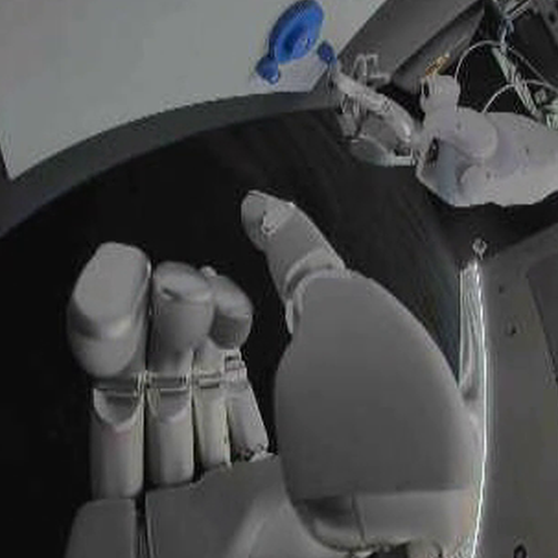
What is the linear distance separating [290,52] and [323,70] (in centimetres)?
15.8

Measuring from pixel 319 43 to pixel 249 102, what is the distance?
0.105 metres

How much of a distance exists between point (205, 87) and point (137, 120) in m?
0.066

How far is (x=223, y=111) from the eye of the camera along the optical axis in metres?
0.259

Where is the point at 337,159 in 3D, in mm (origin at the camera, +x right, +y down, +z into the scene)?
(324, -532, 1303)

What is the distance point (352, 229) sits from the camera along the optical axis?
118.6cm

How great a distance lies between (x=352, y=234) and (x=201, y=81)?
1074 mm

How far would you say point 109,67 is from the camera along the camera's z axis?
0.110m

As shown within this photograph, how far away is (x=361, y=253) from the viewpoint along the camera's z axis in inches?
46.50

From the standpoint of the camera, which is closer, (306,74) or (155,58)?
(155,58)

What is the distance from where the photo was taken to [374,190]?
147.8cm

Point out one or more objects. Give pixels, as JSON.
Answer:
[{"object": "board", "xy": [115, 2]}, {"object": "gear", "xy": [291, 28]}]

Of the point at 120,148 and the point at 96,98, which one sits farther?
the point at 120,148

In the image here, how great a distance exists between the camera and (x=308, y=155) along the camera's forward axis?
1142 millimetres

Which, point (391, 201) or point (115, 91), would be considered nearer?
point (115, 91)

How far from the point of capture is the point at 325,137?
4.262 feet

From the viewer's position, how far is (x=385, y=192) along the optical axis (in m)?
1.587

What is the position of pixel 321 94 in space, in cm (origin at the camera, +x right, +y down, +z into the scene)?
(8.2, -28.5, 43.1)
